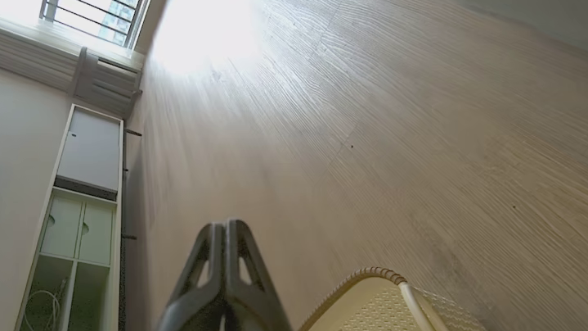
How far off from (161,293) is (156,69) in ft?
6.55

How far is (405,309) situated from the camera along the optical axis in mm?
482

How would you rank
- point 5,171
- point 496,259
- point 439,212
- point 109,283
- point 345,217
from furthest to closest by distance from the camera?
1. point 5,171
2. point 109,283
3. point 345,217
4. point 439,212
5. point 496,259

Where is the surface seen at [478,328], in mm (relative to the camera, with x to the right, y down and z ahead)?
(190, 170, 461)

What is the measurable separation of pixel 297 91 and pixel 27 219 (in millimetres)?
1925

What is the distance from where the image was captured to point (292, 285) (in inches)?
33.26

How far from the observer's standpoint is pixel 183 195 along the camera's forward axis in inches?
63.01

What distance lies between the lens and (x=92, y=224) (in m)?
1.75

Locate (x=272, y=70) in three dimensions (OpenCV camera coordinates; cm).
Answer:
(-6.5, -27.9, 119.8)

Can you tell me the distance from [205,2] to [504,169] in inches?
77.34

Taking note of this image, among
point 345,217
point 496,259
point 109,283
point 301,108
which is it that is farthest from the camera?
point 109,283

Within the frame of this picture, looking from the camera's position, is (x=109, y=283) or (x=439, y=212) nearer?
(x=439, y=212)

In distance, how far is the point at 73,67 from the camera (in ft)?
11.57

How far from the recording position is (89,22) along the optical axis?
366.7 cm

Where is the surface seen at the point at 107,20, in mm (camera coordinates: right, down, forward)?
(-1800, -1409, 3687)

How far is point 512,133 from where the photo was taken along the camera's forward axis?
0.55 m

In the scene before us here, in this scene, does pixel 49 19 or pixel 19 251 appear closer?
pixel 19 251

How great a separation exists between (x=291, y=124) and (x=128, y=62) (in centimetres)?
301.3

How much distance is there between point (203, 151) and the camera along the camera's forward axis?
1.55 m

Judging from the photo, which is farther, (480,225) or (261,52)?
(261,52)

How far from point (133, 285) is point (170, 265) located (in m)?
0.52

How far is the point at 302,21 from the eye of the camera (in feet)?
3.68

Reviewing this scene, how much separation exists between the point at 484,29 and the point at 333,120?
1.076 feet
